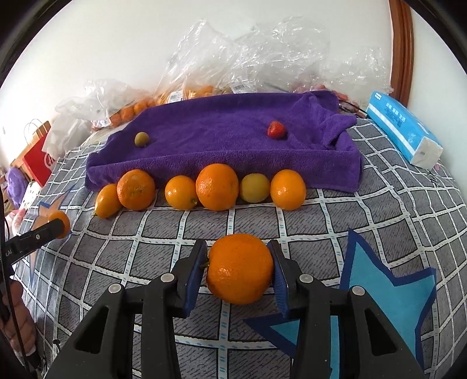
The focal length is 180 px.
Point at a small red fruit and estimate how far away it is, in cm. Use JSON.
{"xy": [275, 130], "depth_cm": 21.3}
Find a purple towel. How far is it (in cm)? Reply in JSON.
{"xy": [221, 137], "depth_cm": 24.0}
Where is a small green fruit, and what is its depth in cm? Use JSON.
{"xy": [141, 139], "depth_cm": 24.3}
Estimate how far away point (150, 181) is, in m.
0.162
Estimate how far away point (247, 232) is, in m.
0.140
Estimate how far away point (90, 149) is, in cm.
30.4
